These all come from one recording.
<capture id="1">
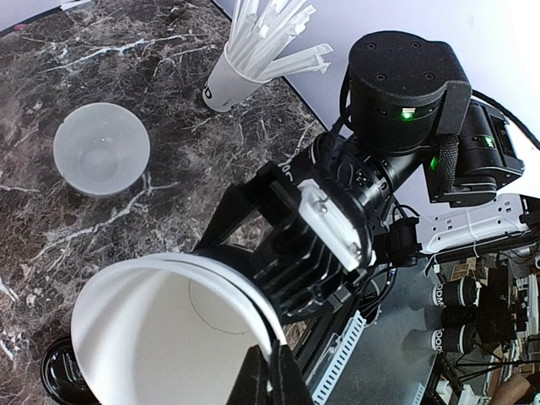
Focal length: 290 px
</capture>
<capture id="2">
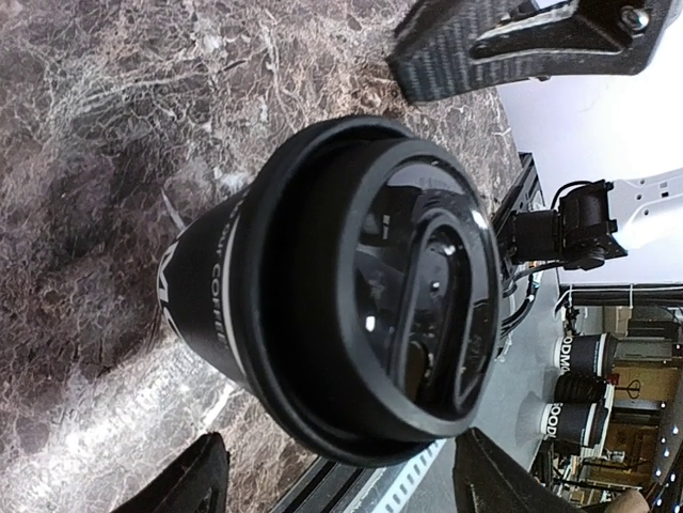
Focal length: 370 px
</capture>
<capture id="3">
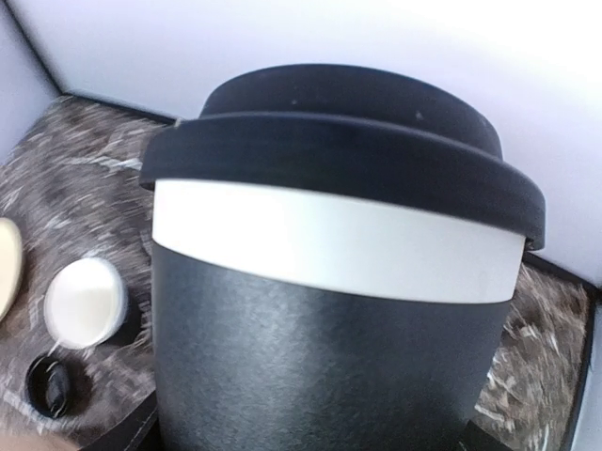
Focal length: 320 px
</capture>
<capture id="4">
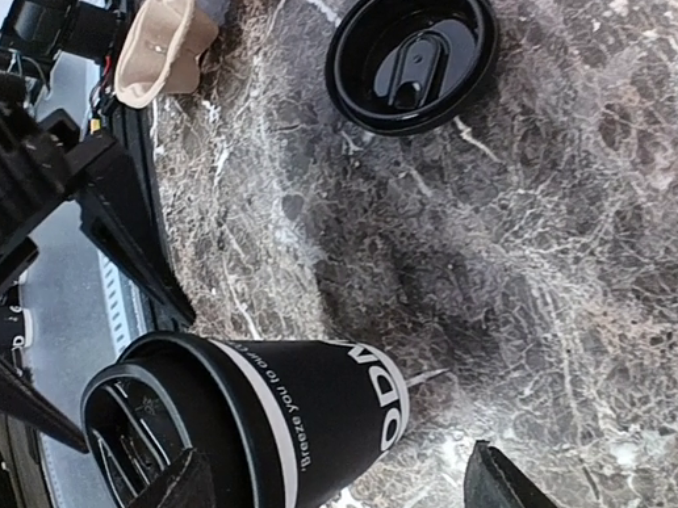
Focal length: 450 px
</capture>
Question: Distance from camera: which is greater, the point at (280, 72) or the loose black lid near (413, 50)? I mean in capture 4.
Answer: The point at (280, 72).

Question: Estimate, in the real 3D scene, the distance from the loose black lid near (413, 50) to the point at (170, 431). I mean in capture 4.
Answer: About 7.7 inches.

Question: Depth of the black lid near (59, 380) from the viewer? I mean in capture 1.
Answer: About 8.7 inches.

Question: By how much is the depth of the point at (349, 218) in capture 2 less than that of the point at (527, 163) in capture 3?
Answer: 8.8 inches.

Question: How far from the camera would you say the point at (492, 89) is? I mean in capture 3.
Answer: About 9.6 inches.

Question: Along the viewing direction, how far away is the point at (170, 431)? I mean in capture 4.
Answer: About 4.7 inches.

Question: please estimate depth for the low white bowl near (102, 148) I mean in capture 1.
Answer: About 13.2 inches.

